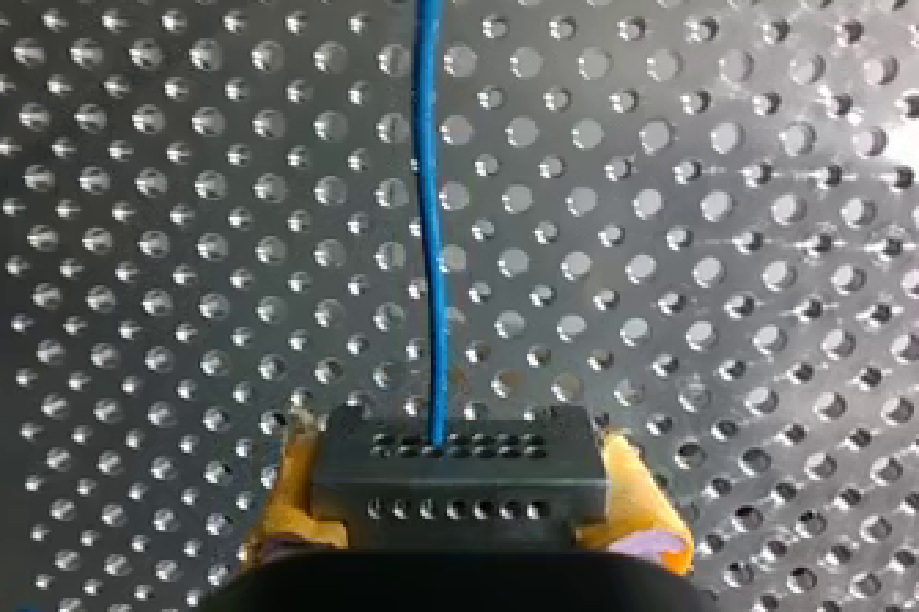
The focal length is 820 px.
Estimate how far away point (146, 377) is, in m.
0.288
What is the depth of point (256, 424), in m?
0.287
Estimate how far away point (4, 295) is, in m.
0.288
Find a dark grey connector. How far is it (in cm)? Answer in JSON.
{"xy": [456, 470], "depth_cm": 11.5}
